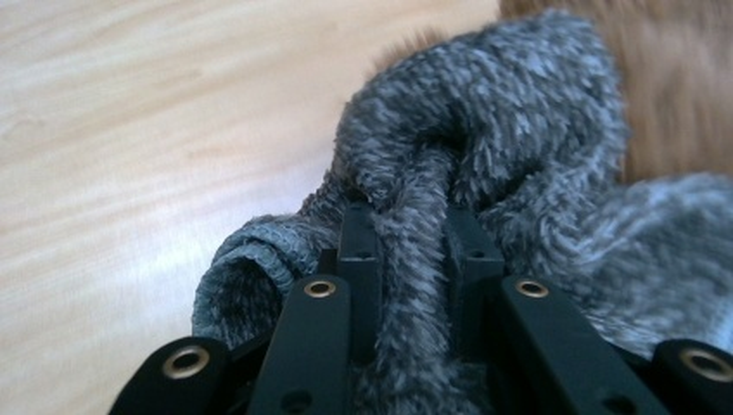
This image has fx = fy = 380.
The distance between the lens and point <574, 334> is fifty-nine millimetres.
Looking through the camera, point <438, 70> is about ninety-six millimetres away.
Between point <19, 220> and point <73, 383>, the one closer to the camera is point <73, 383>.
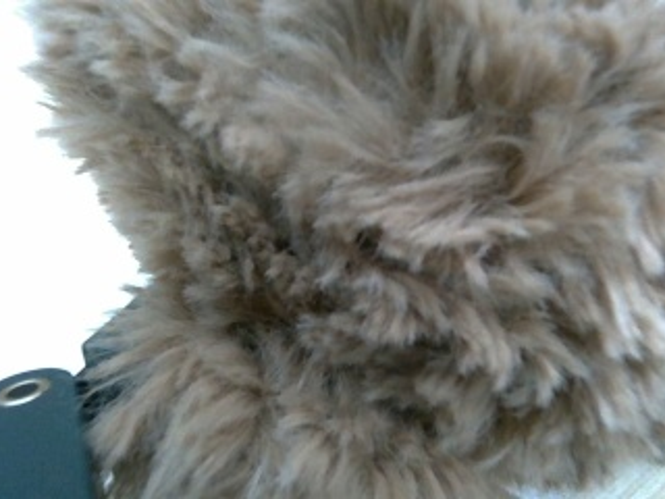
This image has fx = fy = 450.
The distance between the lens and point <472, 308> is forty-nine millimetres.
Looking through the camera, point <308, 217> is about fifty-two millimetres away.
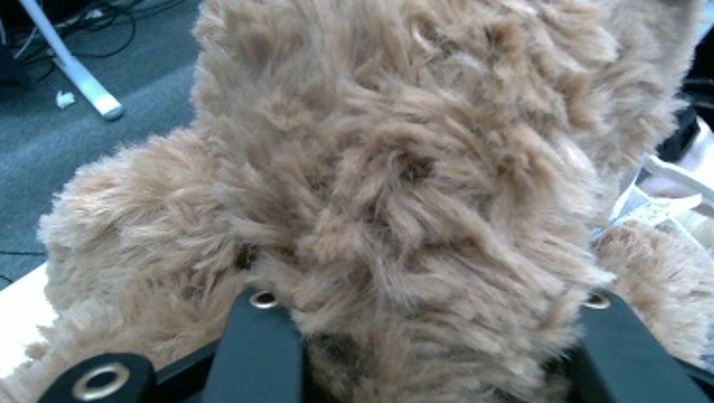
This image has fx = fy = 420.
The distance between the lens and point <454, 305> is sixty-four millimetres.
Looking through the camera, point <473, 43> is about sixty-six millimetres away.
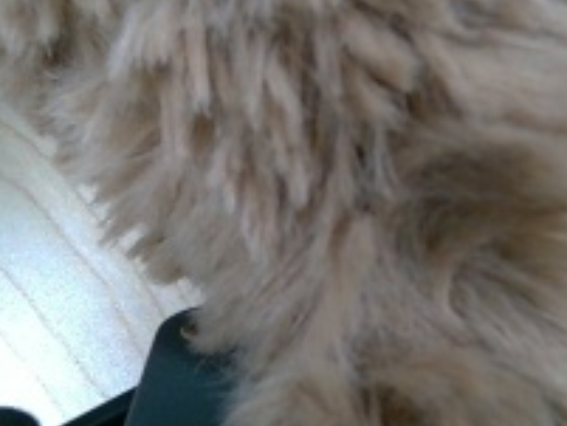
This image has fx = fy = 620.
The distance between the lens and point <334, 235> is sixty-six millimetres.
Looking through the camera, point <227, 241> is about sixty-nine millimetres away.
